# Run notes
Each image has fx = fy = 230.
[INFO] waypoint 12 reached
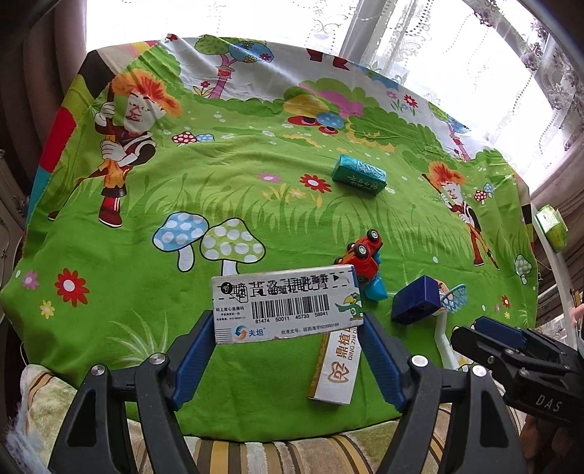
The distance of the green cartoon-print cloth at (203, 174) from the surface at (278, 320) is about 20.7 cm.
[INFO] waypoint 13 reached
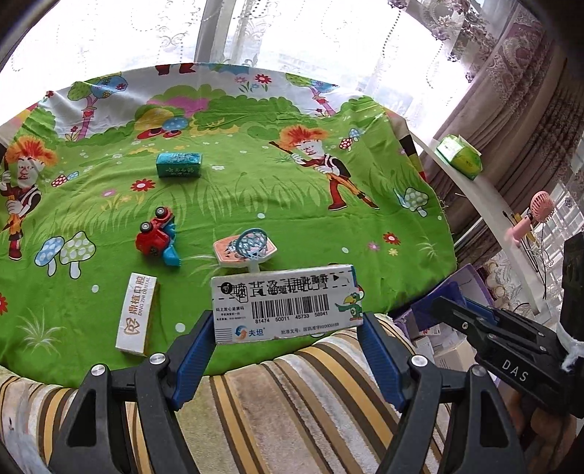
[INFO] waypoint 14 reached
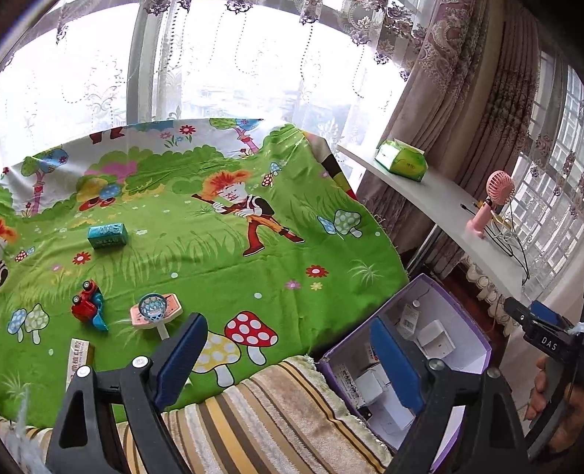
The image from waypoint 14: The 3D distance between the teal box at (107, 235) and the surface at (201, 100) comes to 47.3 cm.
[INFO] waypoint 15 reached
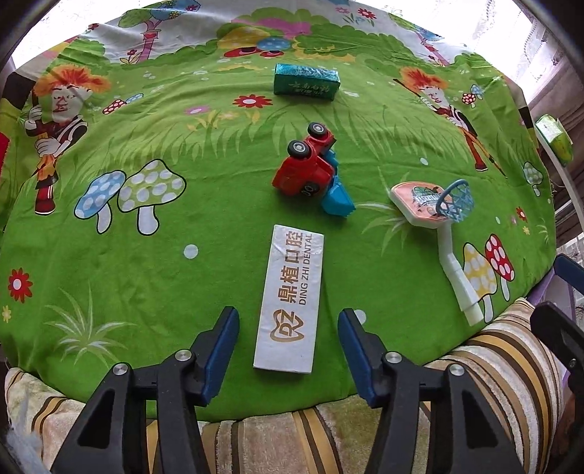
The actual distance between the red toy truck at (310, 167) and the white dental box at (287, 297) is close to 7.8 cm.
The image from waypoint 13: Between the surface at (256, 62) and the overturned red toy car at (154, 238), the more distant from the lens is the surface at (256, 62).
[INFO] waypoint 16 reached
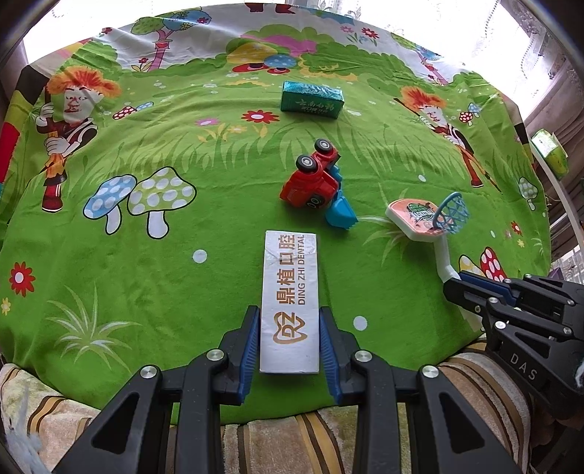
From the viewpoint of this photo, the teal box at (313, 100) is 22.3 cm away.
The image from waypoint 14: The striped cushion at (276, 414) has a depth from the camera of 13.8 cm.
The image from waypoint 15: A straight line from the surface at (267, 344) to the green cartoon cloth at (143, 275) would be 9.0 cm long.
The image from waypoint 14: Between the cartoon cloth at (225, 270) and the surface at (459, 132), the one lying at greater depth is the surface at (459, 132).
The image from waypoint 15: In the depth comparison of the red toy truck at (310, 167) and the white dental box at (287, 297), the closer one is the white dental box.
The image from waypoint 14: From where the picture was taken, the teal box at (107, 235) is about 27.8 cm away.
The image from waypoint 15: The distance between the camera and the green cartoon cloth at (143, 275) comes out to 12.1 cm.
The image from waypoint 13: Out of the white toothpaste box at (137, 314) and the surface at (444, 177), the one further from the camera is the surface at (444, 177).
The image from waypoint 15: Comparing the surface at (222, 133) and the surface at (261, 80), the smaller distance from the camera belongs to the surface at (222, 133).
